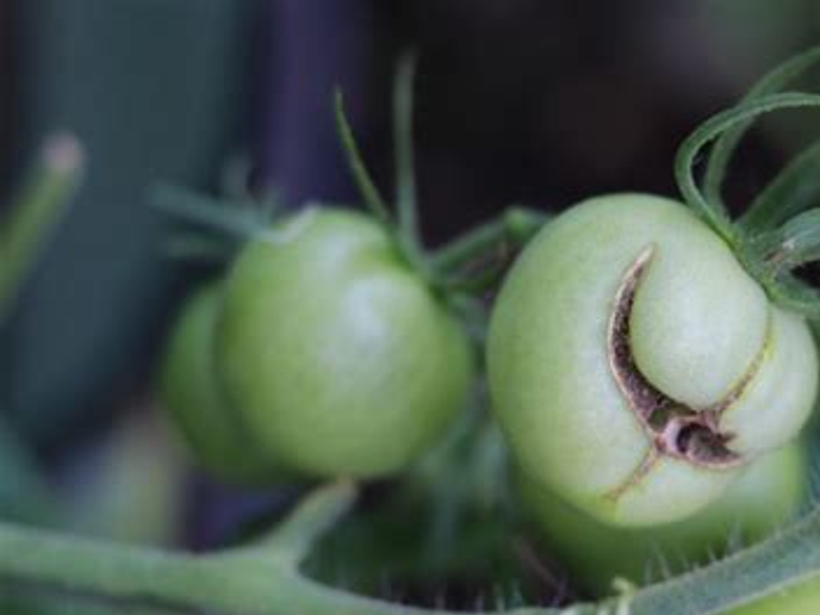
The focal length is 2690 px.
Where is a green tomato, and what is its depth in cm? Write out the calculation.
Location: (641, 362)
Opposite edges: (534, 238), (737, 471)
Size in pixels = sqrt((737 - 534)^2 + (471 - 238)^2) = 309 px
Real size: about 4.5 cm
Distance = focal length * real size / size in pixels = 2690 * 4.5 / 309 = 39.2 cm
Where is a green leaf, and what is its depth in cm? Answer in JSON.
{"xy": [727, 124], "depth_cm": 38.1}
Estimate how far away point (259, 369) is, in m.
0.455
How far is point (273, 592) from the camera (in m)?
0.443
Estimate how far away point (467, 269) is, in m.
0.452
